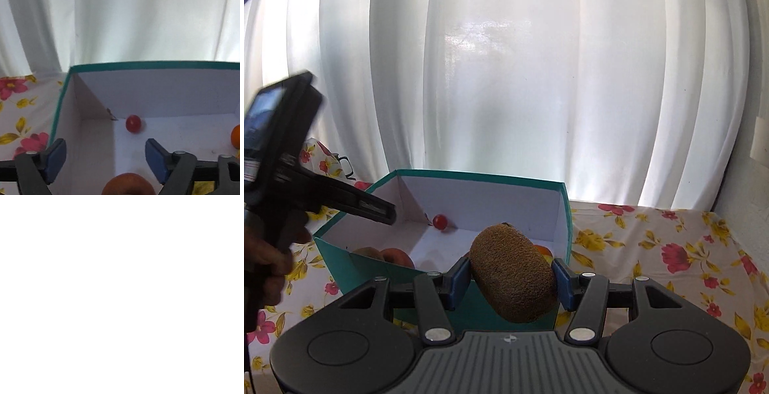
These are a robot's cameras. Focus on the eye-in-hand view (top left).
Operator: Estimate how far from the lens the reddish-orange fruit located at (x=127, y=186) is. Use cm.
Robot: That's 20.2 centimetres.
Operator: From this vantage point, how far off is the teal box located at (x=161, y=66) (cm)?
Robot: 28.4 centimetres from the camera.
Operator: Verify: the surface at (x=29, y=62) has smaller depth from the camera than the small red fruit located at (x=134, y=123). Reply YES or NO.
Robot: NO
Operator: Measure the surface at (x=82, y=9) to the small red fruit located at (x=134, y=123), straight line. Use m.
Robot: Looks like 0.214 metres.
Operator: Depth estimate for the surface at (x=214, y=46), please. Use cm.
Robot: I'd estimate 43.9 centimetres.
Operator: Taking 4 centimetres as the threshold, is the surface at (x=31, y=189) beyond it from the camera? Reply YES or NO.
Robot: YES
